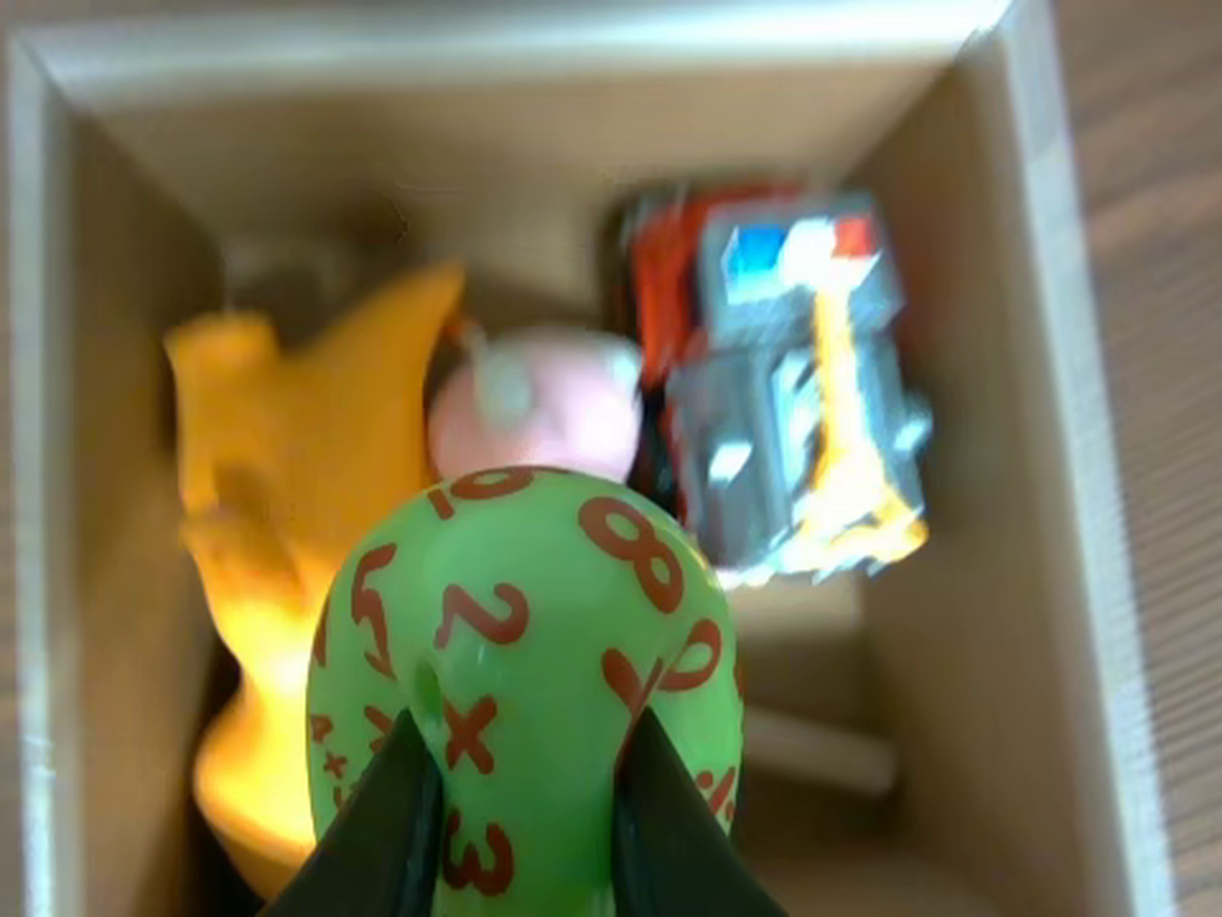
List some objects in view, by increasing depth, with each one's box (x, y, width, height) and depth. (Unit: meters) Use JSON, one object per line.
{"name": "orange toy", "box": [165, 267, 298, 630], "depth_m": 0.188}
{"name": "pink ball", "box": [428, 329, 214, 152], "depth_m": 0.196}
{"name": "white stick", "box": [743, 708, 156, 89], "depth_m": 0.235}

